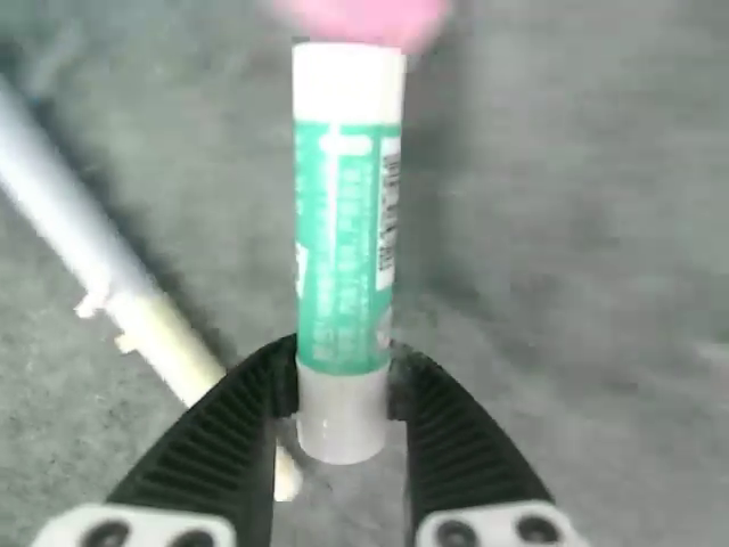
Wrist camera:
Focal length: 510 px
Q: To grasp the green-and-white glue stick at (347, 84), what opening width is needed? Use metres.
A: 0.020 m
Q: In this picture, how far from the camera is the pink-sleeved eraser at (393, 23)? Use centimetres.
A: 11.5 cm
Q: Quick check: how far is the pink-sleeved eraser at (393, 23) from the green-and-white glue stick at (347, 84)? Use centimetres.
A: 3.3 cm
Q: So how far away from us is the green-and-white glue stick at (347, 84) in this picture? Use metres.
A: 0.092 m
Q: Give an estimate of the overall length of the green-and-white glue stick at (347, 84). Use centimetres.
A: 9.0 cm
